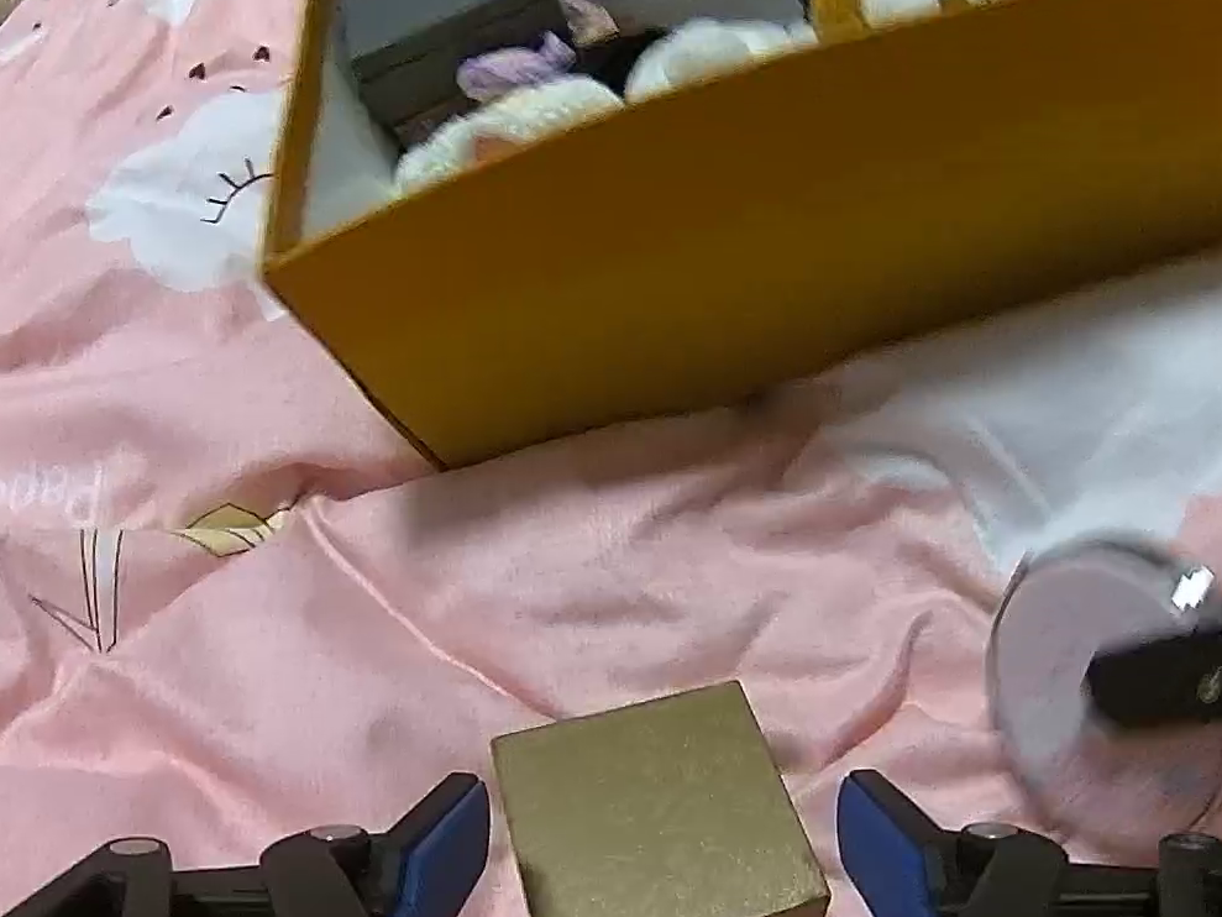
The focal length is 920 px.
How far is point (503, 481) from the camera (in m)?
0.265
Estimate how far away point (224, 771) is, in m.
0.215
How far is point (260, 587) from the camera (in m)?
0.247
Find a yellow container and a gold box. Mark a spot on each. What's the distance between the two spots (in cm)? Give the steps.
Yellow container: at (716, 240), depth ~ 21.5 cm
Gold box: at (667, 865), depth ~ 17.8 cm
Gap in the image plane ~ 14.0 cm
Depth gap = 21.5 - 17.8 = 3.7 cm
Total distance = sqrt(gap in the image plane**2 + depth gap**2) = sqrt(14.0**2 + 3.7**2) = 14.5 cm
